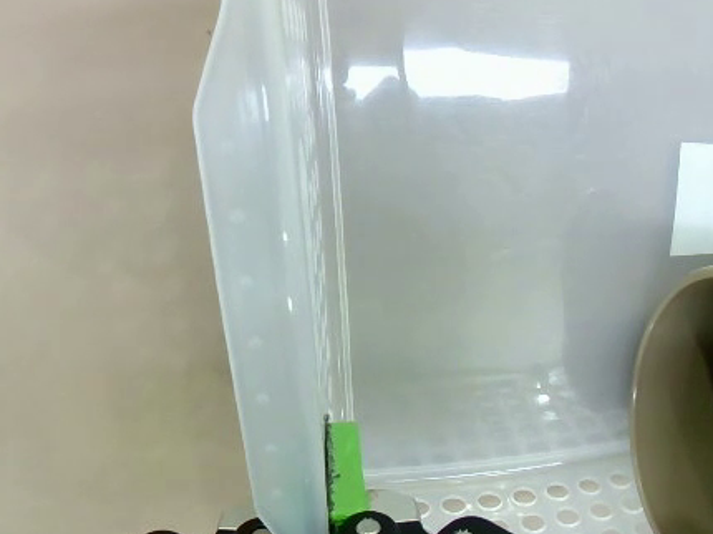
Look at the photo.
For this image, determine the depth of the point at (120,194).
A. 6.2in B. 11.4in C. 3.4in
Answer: A.
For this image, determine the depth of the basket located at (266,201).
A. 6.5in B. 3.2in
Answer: B.
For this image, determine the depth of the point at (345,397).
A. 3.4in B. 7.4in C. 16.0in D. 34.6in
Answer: B.
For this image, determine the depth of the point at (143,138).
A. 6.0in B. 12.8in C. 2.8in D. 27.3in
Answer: A.
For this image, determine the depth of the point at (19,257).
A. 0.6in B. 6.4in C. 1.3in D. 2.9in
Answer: B.
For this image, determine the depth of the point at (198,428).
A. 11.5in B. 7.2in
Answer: B.
